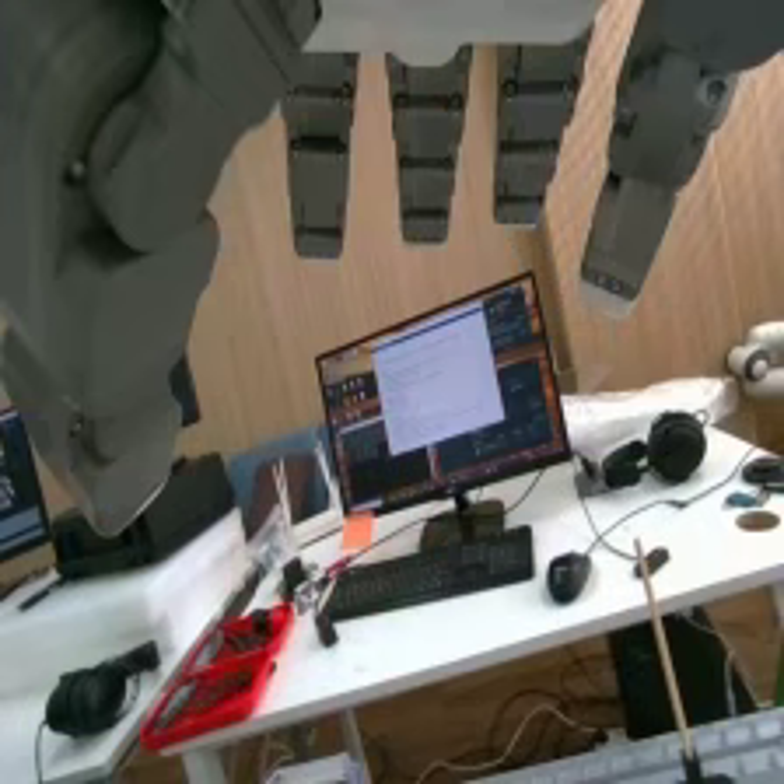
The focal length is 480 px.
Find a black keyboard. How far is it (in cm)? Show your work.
Pixel: (456, 568)
Edge pixels: (332, 600), (529, 552)
Apparent span = √((529 − 332)² + (600 − 552)²) = 203 px
Physical span ≈ 40.9 cm
Depth = focal length × physical span ÷ apparent span = 480 × 40.9 ÷ 203 = 96.7 cm
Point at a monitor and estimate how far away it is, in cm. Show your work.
Pixel: (456, 397)
Edge pixels: (329, 437), (559, 391)
Apparent span = √((559 − 329)² + (437 − 391)²) = 235 px
Physical span ≈ 53.7 cm
Depth = focal length × physical span ÷ apparent span = 480 × 53.7 ÷ 235 = 109.7 cm
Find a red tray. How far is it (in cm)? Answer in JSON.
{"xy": [229, 670], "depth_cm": 88.9}
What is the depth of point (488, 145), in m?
2.53
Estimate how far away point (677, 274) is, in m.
2.34
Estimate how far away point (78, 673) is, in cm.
90.2
